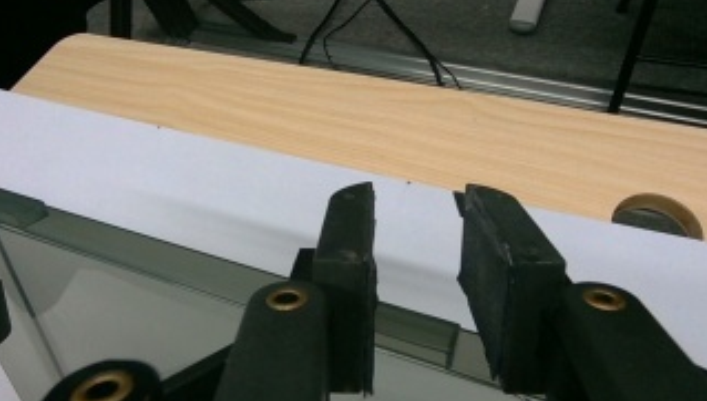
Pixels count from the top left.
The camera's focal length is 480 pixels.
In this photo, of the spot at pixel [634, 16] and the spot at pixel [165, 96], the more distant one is the spot at pixel [634, 16].
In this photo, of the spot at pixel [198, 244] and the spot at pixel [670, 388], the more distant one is the spot at pixel [198, 244].
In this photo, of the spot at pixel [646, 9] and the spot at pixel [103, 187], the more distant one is the spot at pixel [646, 9].
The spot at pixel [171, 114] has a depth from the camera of 41 cm.
